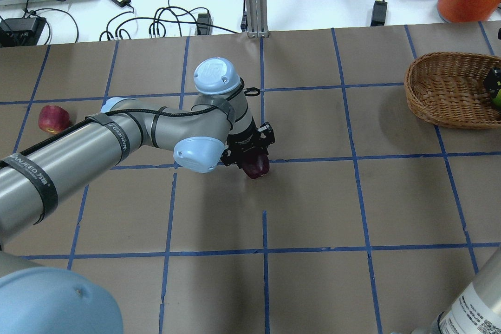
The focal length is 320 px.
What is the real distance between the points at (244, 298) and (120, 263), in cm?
31.7
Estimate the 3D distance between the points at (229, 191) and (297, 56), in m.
0.493
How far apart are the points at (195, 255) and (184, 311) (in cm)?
12.5
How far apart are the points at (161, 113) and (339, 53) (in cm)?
69.9
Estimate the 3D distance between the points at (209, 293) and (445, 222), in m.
0.595
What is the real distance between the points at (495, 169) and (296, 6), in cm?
86.7
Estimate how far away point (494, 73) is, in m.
0.770
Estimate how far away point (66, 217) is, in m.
0.852
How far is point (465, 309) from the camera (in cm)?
41.6
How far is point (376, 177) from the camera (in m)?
0.849
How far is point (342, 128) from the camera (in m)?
0.911
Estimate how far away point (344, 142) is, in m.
0.898
